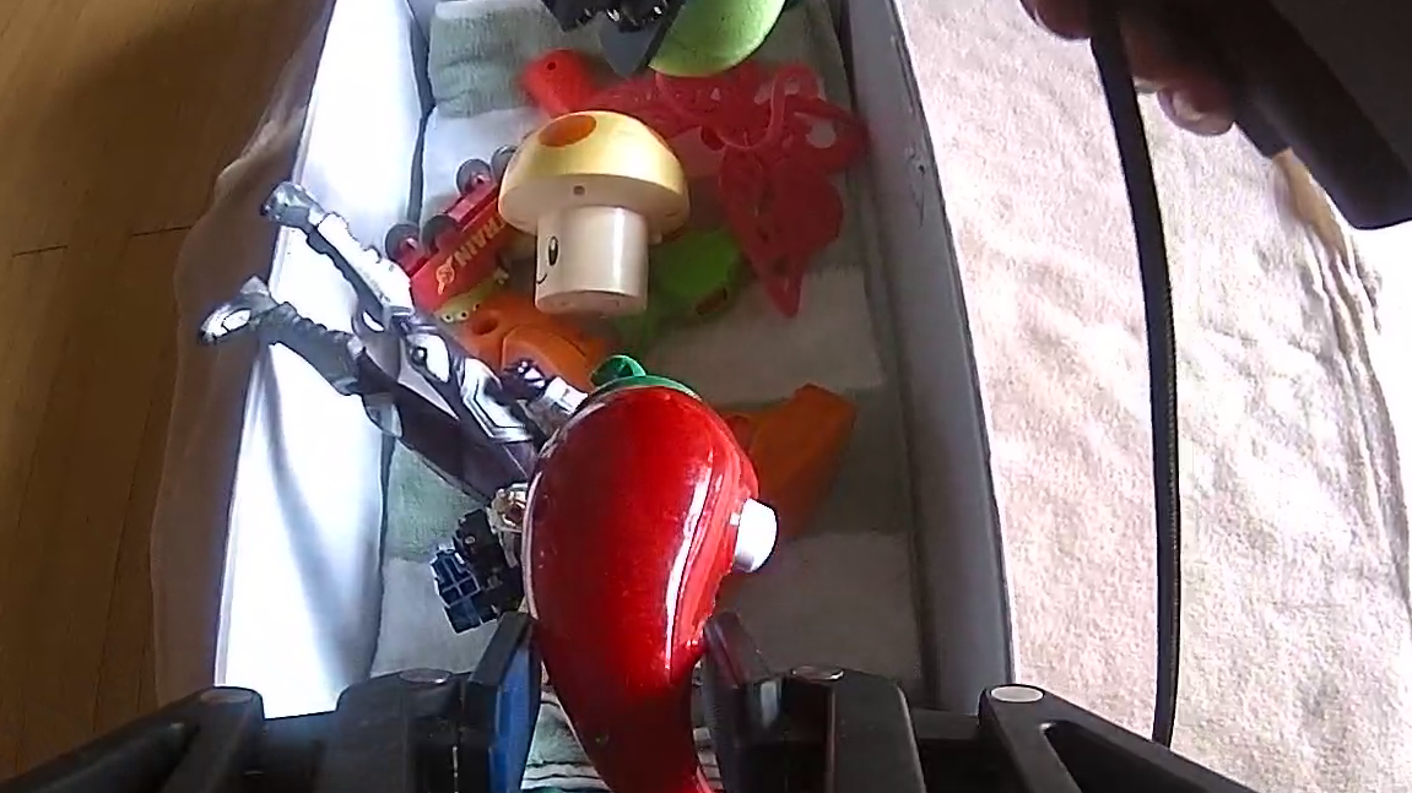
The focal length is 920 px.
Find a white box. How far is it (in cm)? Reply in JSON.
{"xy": [307, 514], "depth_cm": 27.5}
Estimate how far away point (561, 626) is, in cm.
12.8
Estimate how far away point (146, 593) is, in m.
0.720
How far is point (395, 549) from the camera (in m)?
0.325
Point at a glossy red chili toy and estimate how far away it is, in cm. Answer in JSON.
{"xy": [640, 497], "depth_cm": 13.2}
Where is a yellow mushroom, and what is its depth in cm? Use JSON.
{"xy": [593, 182], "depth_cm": 28.9}
